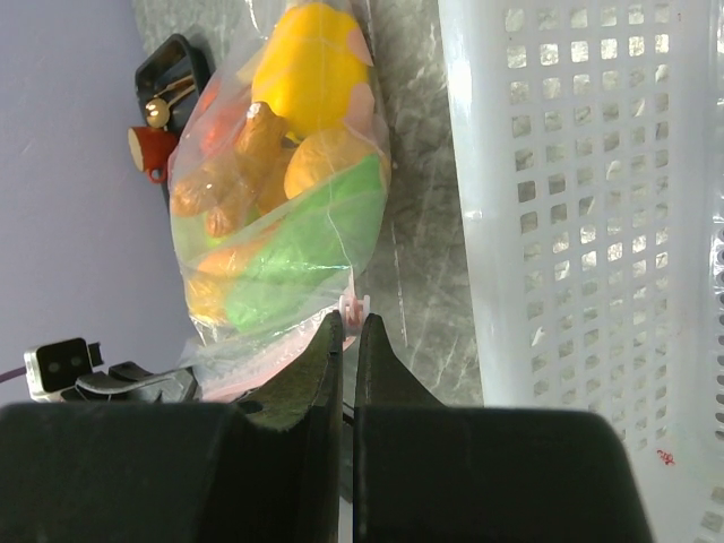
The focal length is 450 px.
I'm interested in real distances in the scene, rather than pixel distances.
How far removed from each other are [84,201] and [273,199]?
20.89 inches

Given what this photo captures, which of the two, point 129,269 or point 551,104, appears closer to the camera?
point 551,104

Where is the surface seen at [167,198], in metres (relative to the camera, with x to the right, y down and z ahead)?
(-0.321, -0.112, 0.700)

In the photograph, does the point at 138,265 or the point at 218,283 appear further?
the point at 138,265

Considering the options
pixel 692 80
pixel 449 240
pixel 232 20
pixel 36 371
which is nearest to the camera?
pixel 692 80

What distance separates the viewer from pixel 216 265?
0.278m

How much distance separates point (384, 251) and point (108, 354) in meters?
0.581

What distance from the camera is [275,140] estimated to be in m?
0.280

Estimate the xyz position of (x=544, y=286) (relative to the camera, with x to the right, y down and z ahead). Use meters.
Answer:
(0.060, 0.006, 0.153)

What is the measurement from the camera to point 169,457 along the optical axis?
0.103 ft

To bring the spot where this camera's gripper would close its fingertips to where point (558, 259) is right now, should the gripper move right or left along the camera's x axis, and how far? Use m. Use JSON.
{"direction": "right", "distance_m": 0.070}

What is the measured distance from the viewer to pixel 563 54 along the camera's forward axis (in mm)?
142

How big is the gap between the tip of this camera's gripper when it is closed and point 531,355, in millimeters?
63

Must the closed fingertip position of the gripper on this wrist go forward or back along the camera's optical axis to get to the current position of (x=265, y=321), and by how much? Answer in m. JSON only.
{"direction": "forward", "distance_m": 0.102}

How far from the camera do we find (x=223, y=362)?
0.285 m

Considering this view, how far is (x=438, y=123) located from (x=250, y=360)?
18.3cm

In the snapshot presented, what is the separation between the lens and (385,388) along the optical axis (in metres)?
0.084

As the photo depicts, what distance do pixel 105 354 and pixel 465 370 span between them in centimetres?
63.2

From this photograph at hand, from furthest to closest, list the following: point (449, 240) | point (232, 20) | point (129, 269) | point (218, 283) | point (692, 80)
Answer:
point (129, 269) > point (232, 20) > point (449, 240) > point (218, 283) > point (692, 80)

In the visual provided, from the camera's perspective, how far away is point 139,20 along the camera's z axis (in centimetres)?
62.5

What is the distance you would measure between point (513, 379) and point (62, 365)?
1.281 feet

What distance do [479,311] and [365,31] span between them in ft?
0.767

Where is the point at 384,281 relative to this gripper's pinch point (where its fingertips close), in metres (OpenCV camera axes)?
(0.016, -0.009, 0.220)

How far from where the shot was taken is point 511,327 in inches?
5.95

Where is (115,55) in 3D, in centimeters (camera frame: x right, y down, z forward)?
(-37.8, -31.6, 65.2)

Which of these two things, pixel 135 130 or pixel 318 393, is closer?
pixel 318 393

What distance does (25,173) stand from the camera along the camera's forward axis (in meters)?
0.608
